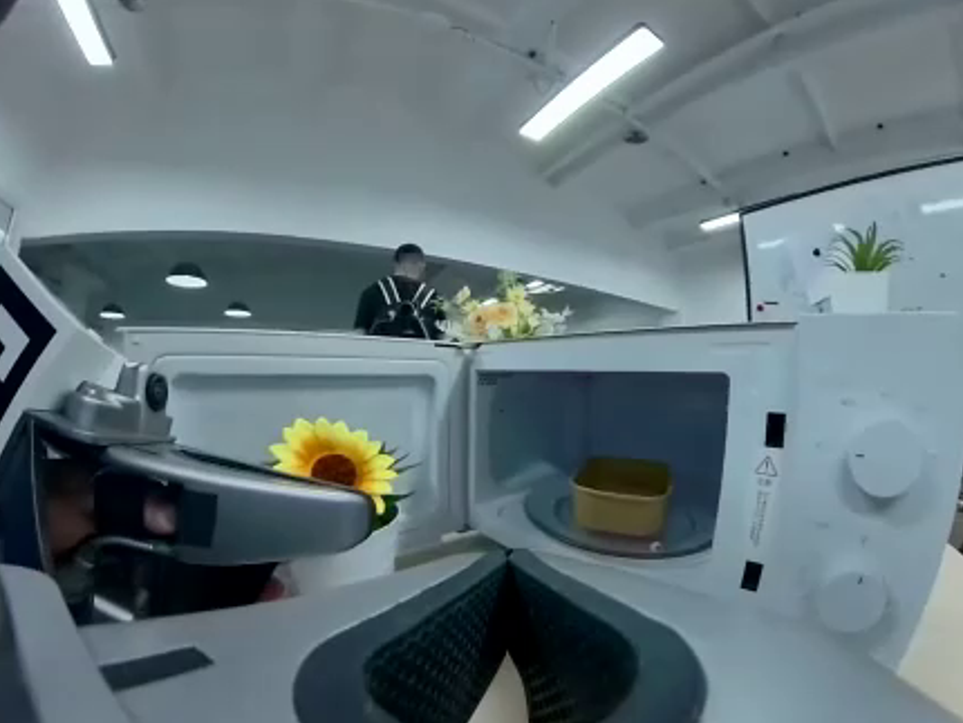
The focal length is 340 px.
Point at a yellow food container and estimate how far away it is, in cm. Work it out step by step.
Location: (603, 504)
Edges: (575, 493), (669, 500)
Size in pixels = √((669 − 575)² + (500 − 493)²) = 94 px
Physical size ≈ 9.7 cm
Depth = focal length × physical size ÷ size in pixels = 340 × 9.7 ÷ 94 = 35.1 cm
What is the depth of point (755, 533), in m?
0.188
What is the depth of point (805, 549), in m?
0.142
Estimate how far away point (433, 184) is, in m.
3.150
